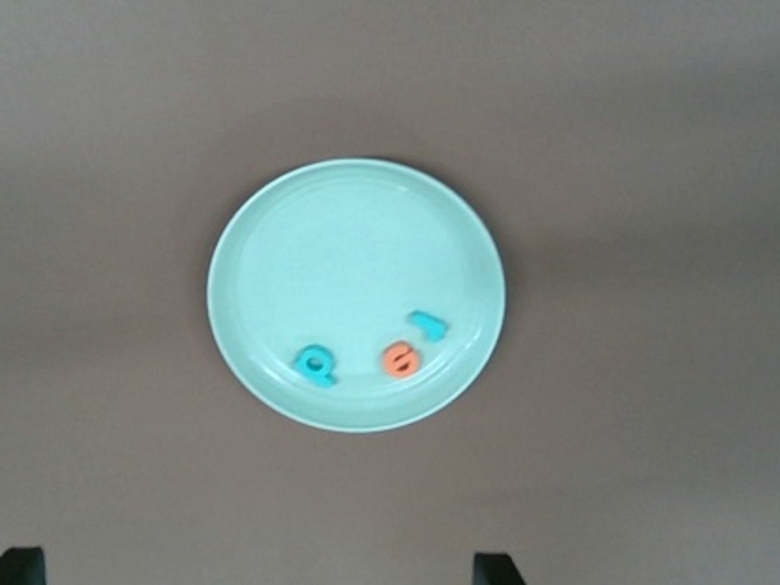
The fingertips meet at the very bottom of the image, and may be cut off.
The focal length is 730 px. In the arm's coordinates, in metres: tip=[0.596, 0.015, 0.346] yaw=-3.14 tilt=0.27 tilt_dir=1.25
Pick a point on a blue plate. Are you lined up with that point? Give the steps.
Blue plate: at (353, 259)
Spot straight below the gripper: (337, 208)
Gap right in the picture ≈ 0.011 m
Gap up in the picture ≈ -0.037 m
Picture right, in the arm's axes = (cos(yaw), sin(yaw)) = (cos(-3.14), sin(-3.14)) = (-1.000, -0.002)
Picture up, in the arm's axes = (-sin(yaw), cos(yaw)) = (0.002, -1.000)
Move = gap right × picture right + gap up × picture up = 0.011 × (-1.000, -0.002) + (-0.037) × (0.002, -1.000) = (-0.011, 0.037) m
Target = tip + move = (0.596, 0.015) + (-0.011, 0.037) = (0.585, 0.052) m
Distance to move = √((-0.011)² + 0.037²) = 0.039 m
Lined up (within 0.02 m)? 0.039 ≥ 0.02, so no
